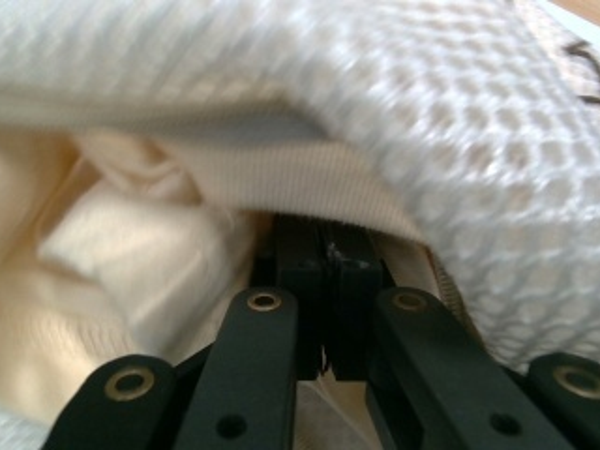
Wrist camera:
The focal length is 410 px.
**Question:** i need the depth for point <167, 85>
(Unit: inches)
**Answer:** 2.9 in.

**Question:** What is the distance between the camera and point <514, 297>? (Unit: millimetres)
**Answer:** 71 mm.

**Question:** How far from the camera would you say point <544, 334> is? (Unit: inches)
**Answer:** 2.8 in.

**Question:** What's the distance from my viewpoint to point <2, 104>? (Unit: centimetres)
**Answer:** 8.4 cm.

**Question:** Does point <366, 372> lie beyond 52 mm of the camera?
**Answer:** Yes.

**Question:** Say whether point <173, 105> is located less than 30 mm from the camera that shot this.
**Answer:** No.

